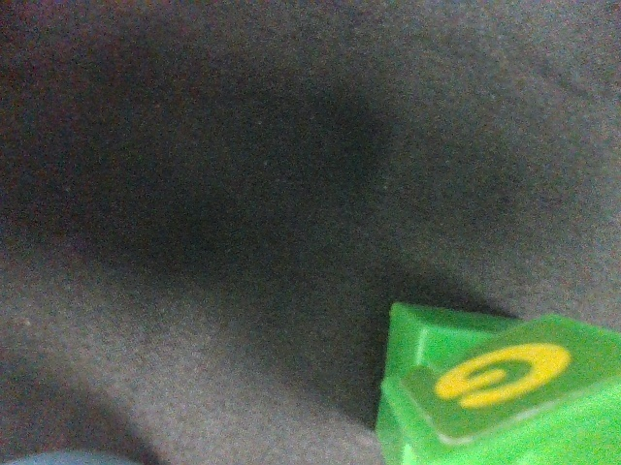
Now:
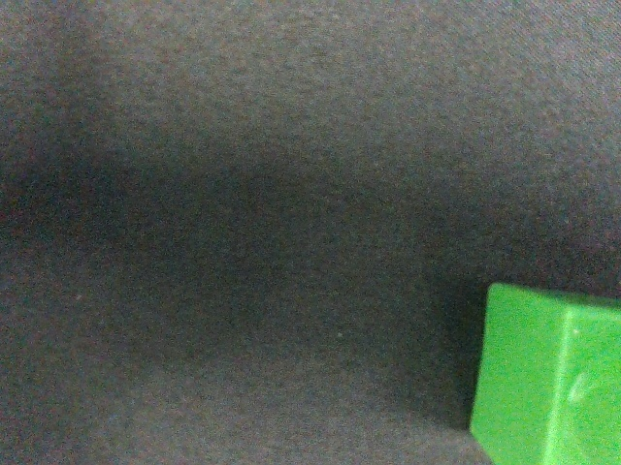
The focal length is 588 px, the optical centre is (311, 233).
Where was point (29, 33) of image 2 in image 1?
out of view
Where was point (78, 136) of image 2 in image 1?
out of view
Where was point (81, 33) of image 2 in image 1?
out of view
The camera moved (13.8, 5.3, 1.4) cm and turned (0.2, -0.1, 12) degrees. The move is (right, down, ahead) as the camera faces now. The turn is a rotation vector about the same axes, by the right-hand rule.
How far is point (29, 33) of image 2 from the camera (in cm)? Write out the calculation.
In image 1: out of view, so can't triangulate
Depth by eye ≈ 12.3 cm
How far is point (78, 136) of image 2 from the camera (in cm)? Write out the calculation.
In image 1: out of view, so can't triangulate
Depth by eye ≈ 12.2 cm
